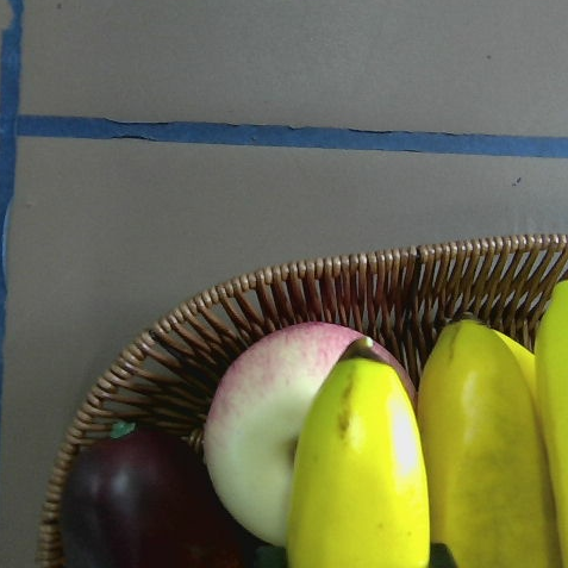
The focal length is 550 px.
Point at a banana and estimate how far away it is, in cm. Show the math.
Position in the image: (361, 487)
Opposite edges: (297, 453), (420, 453)
Size in the image = 420 - 297 = 123 px
True size ~ 3.2 cm
Depth = focal length * true size / size in the image = 550 * 3.2 / 123 = 14.3 cm
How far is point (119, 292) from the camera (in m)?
0.256
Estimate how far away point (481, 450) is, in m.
0.167
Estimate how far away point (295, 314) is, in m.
0.236
